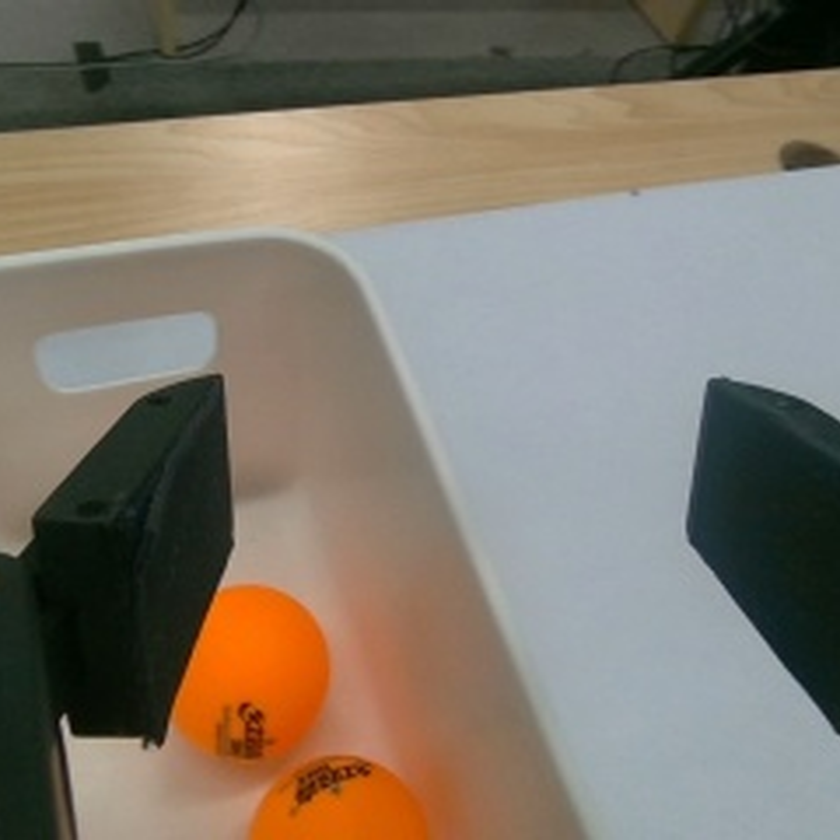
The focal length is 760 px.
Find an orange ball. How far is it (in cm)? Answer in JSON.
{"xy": [246, 705], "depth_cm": 17.9}
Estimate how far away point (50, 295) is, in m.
0.157
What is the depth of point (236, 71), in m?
1.455
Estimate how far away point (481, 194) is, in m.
0.365
